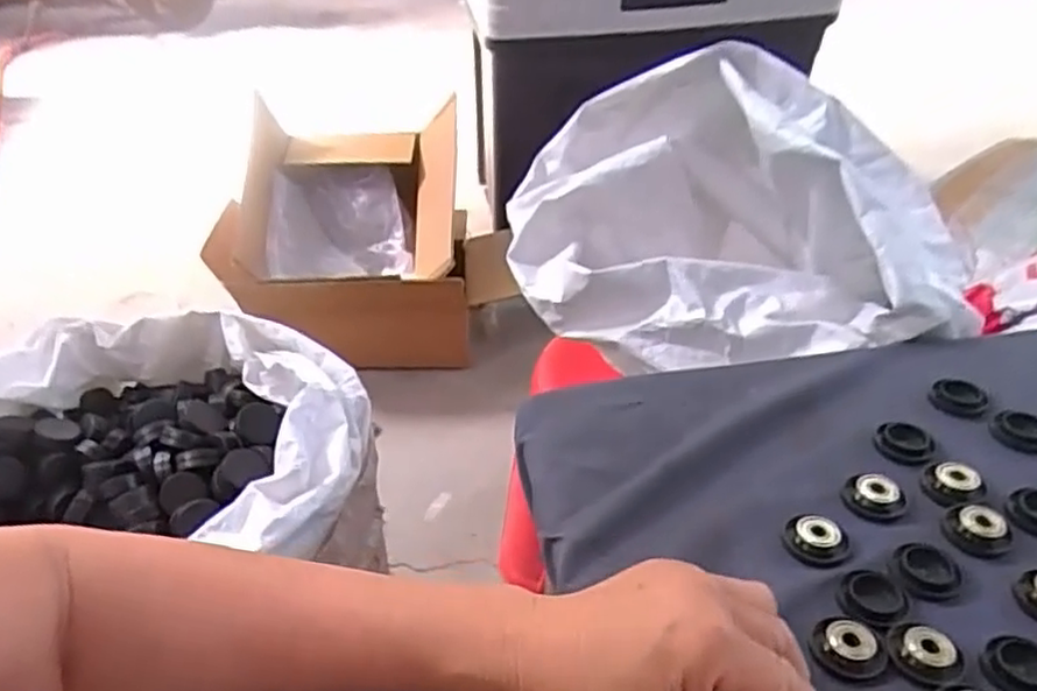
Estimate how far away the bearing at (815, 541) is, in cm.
42.5
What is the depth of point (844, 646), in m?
0.366
